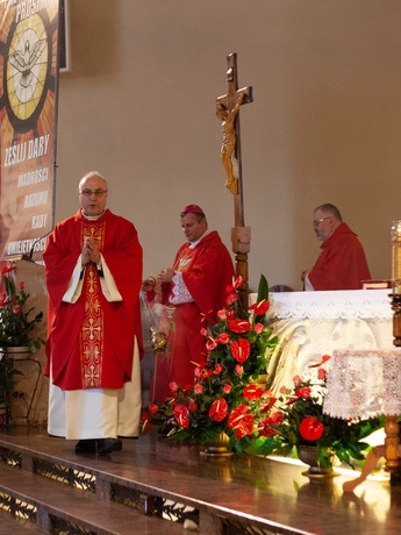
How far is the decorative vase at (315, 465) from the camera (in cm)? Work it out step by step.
Opposite edges: (298, 444), (323, 480)
Real size: about 23.1 cm
Size in the image = sqrt((323 - 298)^2 + (480 - 444)^2) = 44 px
Focal length: about 1020 px
Distance from the camera = focal length * real size / size in the image = 1020 * 23.1 / 44 = 535.5 cm
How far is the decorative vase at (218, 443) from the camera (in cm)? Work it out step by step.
Opposite edges: (199, 452), (232, 452)
Real size: about 20.8 cm
Size in the image = 232 - 199 = 33 px
Distance from the camera = focal length * real size / size in the image = 1020 * 20.8 / 33 = 642.9 cm
